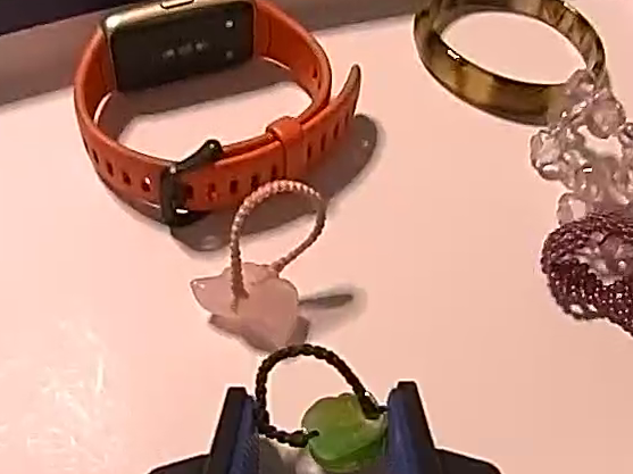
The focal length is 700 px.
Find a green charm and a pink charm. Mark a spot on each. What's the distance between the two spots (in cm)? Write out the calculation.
Green charm: at (343, 438), depth ~ 12.3 cm
Pink charm: at (255, 305), depth ~ 14.2 cm
Difference across the image ~ 2.8 cm
Depth difference = 14.2 - 12.3 = 1.9 cm
Distance = sqrt(difference across the image**2 + depth difference**2) = sqrt(2.8**2 + 1.9**2) = 3.4 cm
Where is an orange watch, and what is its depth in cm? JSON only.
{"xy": [203, 33], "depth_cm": 18.3}
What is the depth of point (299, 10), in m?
0.21
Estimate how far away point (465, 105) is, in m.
0.20
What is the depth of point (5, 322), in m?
0.14
